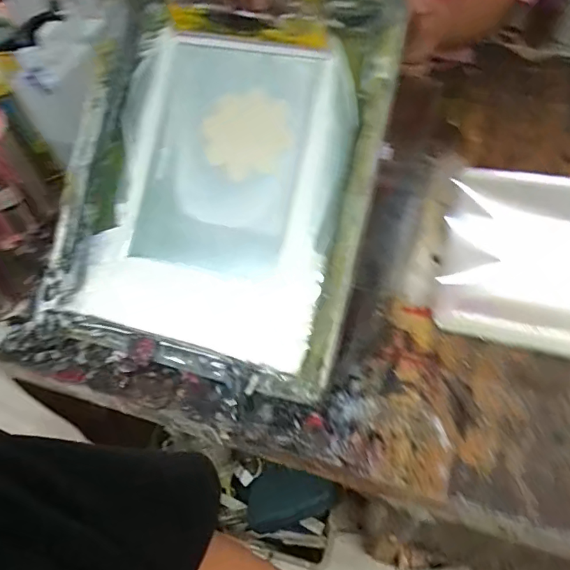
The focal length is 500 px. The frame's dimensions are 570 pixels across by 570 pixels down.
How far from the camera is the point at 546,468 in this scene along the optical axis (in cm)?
49.2

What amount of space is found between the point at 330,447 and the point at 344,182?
287 mm

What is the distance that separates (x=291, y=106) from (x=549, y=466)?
0.480 metres

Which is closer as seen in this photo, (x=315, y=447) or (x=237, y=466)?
(x=315, y=447)

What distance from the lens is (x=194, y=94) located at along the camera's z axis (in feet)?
2.051

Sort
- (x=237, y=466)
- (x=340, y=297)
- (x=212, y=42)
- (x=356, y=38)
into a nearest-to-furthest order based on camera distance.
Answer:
(x=340, y=297)
(x=356, y=38)
(x=212, y=42)
(x=237, y=466)

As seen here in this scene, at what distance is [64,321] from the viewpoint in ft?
1.995

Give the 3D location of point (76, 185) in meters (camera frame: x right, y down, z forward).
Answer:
(-0.250, -0.120, 0.623)

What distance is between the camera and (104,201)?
63.3cm

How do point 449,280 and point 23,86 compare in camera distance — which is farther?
point 23,86

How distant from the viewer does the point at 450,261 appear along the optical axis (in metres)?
0.626

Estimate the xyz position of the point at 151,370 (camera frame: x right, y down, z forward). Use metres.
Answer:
(-0.155, 0.101, 0.594)

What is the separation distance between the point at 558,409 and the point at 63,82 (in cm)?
72.6

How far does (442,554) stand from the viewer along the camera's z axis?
0.771 meters

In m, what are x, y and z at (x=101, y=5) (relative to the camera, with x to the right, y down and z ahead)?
(-0.247, -0.376, 0.703)

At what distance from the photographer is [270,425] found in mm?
560

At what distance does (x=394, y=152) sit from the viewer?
79.6 centimetres

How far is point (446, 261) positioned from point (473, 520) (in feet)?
0.988

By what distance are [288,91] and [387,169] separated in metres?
0.254

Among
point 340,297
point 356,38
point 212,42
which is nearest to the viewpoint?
point 340,297

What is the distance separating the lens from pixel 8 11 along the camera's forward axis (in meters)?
0.960

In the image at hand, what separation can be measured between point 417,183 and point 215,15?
1.178 ft
